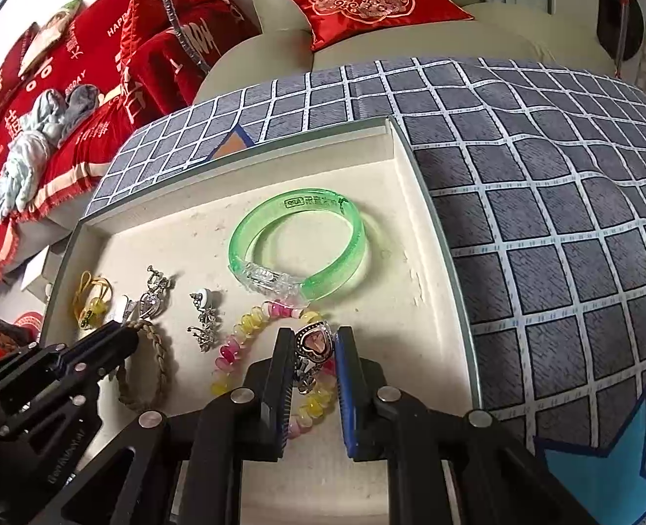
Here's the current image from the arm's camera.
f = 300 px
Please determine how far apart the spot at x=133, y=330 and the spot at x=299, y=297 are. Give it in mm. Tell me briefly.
Close to 113 millimeters.
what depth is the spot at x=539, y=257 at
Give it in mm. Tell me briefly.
About 135 millimeters from the camera.
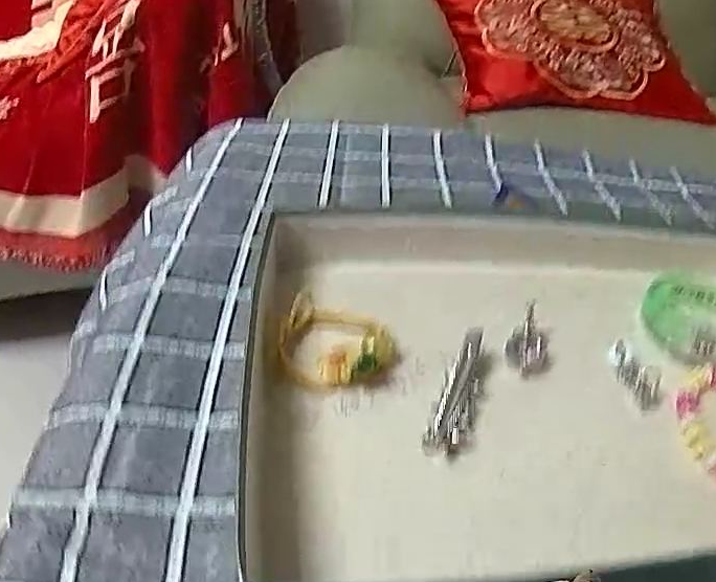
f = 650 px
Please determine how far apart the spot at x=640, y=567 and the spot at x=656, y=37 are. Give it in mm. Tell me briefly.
Close to 1056 millimeters.
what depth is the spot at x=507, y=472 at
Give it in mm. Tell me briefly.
About 229 millimeters from the camera.
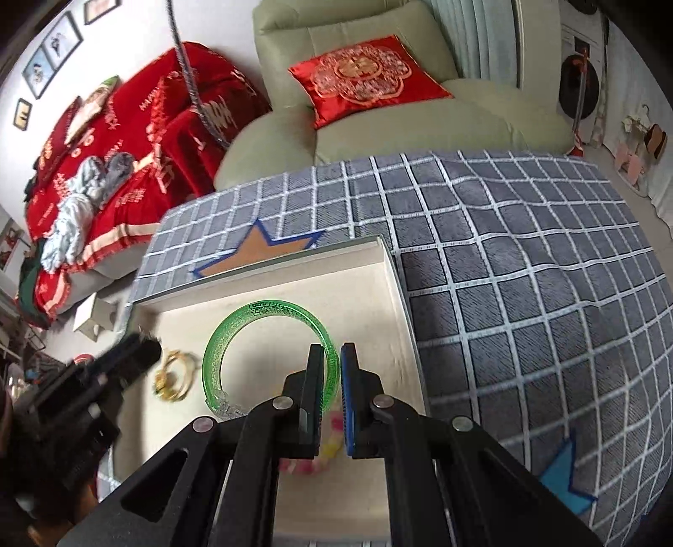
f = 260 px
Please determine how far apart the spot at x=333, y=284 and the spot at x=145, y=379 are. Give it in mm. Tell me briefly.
Close to 232 millimeters.
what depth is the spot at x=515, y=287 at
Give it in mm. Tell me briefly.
About 176 millimeters from the camera.
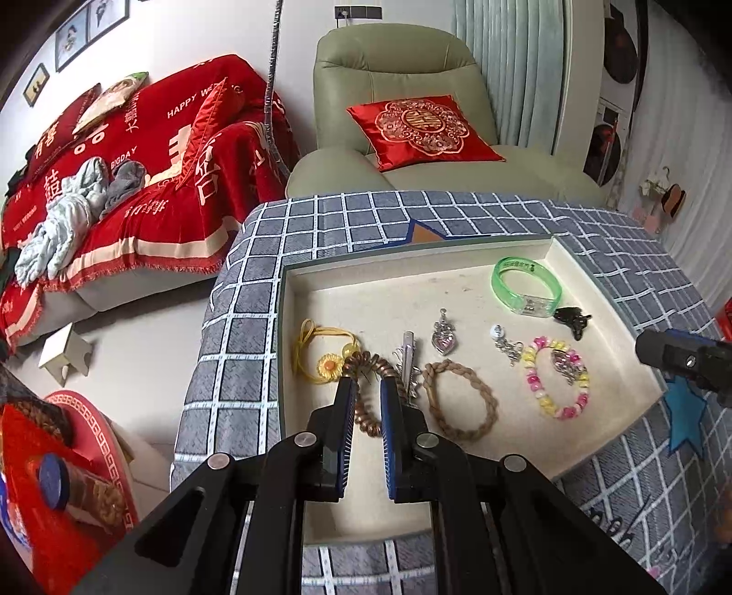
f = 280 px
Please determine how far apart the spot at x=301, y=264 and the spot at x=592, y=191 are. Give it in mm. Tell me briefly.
Close to 910 millimeters.
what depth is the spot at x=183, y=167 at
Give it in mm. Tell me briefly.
About 725 millimeters from the camera.
